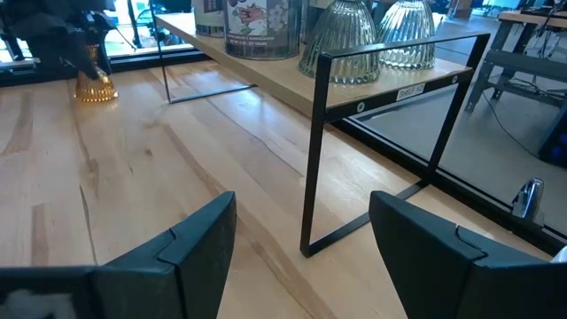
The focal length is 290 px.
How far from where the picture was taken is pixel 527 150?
6.590 feet

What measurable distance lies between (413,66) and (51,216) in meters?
0.384

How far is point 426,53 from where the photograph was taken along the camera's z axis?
0.853ft

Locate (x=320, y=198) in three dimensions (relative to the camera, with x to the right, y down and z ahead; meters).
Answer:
(0.043, 0.044, 0.332)

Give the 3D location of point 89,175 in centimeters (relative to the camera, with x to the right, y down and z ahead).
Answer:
(-23.3, 1.9, 34.6)

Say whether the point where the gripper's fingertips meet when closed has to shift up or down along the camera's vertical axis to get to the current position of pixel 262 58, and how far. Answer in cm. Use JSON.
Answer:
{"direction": "up", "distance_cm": 11.1}

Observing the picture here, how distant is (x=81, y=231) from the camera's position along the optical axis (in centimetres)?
27.7

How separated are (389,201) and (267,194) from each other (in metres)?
0.247

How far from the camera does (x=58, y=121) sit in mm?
450

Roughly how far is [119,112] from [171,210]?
278 millimetres

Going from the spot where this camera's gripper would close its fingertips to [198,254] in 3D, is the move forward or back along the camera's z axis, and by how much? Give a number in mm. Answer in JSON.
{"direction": "back", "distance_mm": 40}

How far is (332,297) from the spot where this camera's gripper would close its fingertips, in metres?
0.160

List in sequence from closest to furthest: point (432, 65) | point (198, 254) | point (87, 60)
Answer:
point (198, 254), point (432, 65), point (87, 60)

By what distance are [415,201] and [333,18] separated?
225 millimetres

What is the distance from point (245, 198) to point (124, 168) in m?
0.165

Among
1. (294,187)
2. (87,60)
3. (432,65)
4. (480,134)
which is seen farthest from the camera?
(480,134)

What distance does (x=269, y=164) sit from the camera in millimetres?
384

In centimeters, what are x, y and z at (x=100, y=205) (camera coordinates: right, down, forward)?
(-19.6, 4.8, 30.8)

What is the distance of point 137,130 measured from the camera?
442 mm

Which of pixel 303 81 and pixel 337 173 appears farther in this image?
pixel 337 173

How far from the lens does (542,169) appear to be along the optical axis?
1820 mm

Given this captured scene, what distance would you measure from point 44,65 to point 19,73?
46 mm

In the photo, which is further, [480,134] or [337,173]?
[480,134]

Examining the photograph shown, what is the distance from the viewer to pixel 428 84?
242mm

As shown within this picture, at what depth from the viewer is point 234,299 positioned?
0.230 m

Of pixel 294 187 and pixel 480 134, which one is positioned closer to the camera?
pixel 294 187

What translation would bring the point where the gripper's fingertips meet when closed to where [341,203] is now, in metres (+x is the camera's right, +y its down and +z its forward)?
(0.056, 0.030, 0.218)
